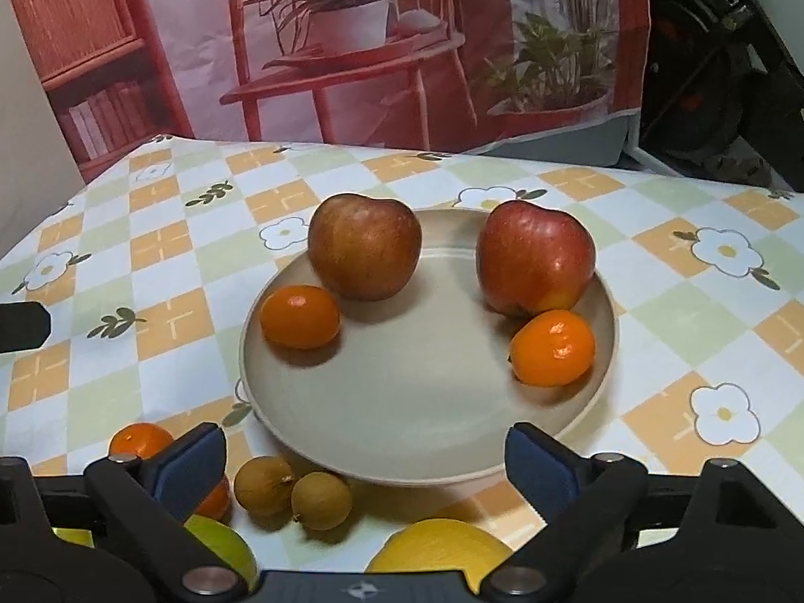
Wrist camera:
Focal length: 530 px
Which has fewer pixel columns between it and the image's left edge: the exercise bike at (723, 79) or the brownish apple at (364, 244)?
The brownish apple
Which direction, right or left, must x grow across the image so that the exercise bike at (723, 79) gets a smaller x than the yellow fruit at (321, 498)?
Left
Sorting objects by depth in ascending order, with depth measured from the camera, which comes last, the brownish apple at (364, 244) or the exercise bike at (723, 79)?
The exercise bike
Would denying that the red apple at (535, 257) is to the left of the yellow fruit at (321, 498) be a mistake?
No
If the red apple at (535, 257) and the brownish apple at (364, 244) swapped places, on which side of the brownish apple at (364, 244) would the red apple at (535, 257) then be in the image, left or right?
Left
